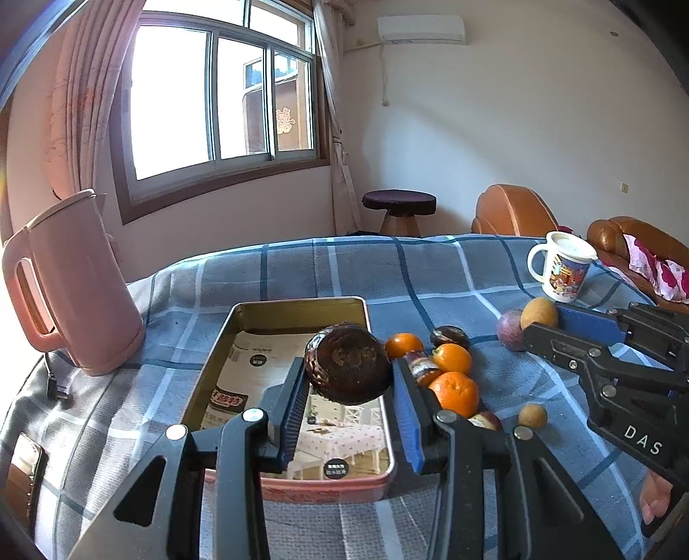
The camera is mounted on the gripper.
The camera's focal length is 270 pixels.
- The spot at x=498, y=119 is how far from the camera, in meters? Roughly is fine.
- Looks like 1.70 meters.
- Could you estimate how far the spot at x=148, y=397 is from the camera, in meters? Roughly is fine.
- Depth: 0.20 meters.
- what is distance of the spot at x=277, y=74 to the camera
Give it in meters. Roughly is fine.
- 1.42 meters, roughly.
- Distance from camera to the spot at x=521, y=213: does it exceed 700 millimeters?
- yes
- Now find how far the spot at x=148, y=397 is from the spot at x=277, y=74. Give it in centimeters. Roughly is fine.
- Somewhere around 219 centimeters.
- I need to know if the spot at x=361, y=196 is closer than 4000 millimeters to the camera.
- yes
